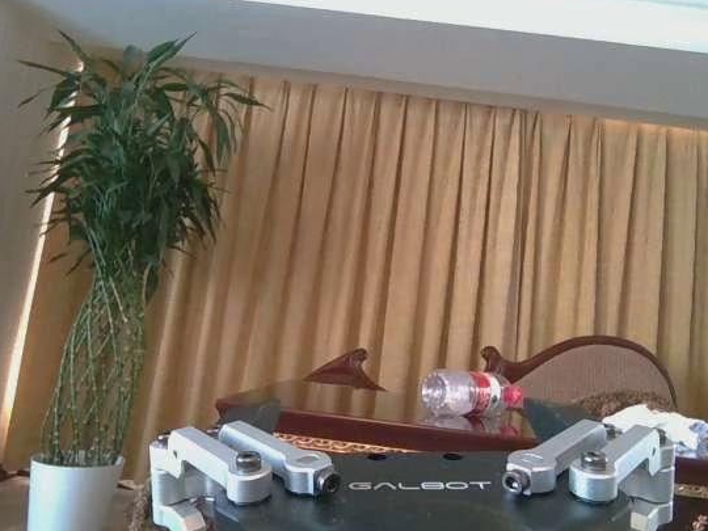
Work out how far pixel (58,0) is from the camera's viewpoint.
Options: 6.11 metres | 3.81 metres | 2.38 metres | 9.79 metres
2.38 metres
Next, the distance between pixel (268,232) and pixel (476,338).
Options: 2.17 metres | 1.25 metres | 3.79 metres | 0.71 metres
1.25 metres
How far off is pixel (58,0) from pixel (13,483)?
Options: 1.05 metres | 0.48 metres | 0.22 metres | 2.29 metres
2.29 metres
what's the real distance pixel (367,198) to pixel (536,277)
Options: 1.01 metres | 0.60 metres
1.01 metres
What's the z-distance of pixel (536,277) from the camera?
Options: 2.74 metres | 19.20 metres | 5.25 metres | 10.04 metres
2.74 metres
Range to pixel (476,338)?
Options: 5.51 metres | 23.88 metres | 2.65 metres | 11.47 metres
2.65 metres
